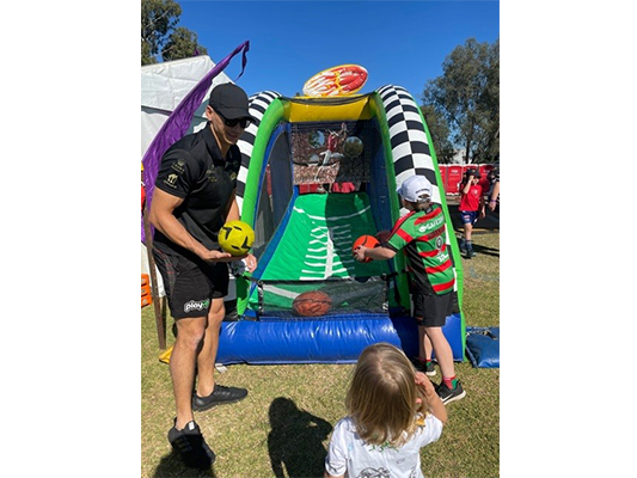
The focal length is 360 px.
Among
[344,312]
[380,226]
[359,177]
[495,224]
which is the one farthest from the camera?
[495,224]

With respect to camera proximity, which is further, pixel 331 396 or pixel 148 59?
pixel 148 59

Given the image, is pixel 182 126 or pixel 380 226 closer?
pixel 182 126

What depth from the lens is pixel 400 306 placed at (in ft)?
9.58

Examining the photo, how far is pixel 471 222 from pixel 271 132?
11.5 ft

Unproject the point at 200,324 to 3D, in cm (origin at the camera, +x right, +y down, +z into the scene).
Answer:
(-66, 47, 198)

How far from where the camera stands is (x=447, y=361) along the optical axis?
229 cm

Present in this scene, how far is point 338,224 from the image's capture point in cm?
619

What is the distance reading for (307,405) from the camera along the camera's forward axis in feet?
7.64

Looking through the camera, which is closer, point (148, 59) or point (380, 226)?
point (380, 226)

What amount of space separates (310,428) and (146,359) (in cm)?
164

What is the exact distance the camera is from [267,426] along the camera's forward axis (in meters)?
2.17

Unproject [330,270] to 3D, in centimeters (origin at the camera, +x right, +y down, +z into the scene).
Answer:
(15, 39, 442)

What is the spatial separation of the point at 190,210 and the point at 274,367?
150 centimetres

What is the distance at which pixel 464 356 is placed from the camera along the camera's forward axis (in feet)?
9.08

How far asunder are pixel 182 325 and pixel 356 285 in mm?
1520

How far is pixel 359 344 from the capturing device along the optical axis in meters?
2.73

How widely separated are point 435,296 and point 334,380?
96cm

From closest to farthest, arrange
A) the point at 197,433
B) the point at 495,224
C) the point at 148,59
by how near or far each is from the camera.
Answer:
the point at 197,433 < the point at 495,224 < the point at 148,59

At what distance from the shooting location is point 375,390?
1.06 m

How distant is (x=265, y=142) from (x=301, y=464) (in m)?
3.21

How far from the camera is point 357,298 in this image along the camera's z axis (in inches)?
117

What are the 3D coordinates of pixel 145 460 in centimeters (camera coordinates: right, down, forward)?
(-95, 122, 196)
